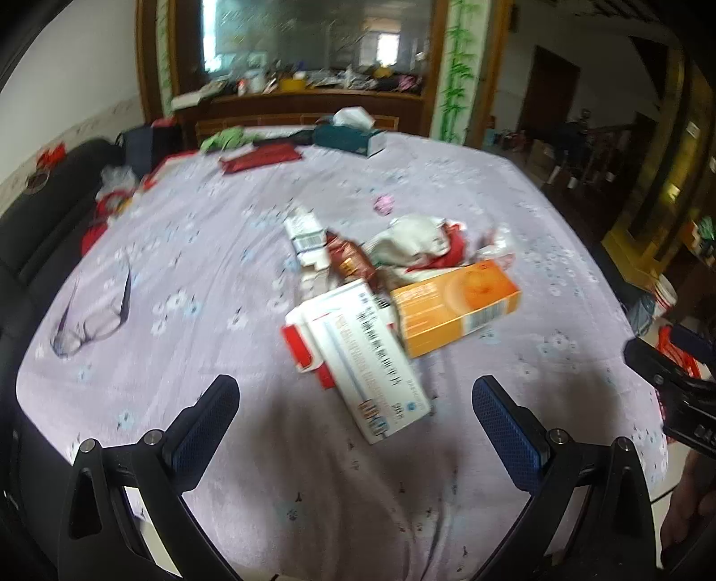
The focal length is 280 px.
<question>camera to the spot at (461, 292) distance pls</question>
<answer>21.0 centimeters</answer>
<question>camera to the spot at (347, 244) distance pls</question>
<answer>25.0 centimeters</answer>
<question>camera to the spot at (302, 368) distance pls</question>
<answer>19.0 centimeters</answer>
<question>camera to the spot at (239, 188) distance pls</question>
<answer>42.7 centimeters</answer>
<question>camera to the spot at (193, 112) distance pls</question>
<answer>94.3 centimeters</answer>
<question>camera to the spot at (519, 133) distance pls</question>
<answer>339.3 centimeters</answer>
